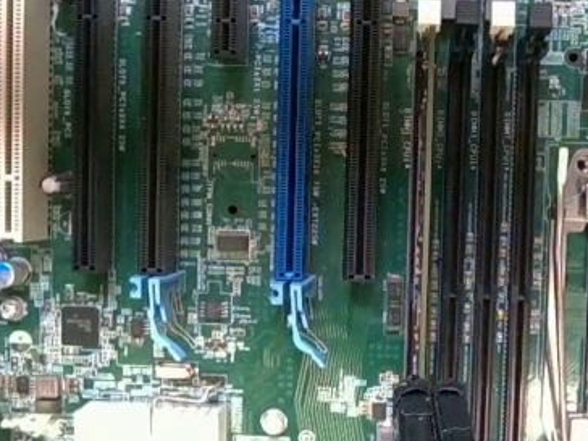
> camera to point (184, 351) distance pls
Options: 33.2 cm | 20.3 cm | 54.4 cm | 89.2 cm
20.3 cm
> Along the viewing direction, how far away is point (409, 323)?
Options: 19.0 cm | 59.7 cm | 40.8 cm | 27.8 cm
19.0 cm
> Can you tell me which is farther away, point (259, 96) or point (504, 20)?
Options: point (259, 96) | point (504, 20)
point (259, 96)
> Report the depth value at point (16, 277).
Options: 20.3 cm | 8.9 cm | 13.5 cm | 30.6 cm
20.3 cm
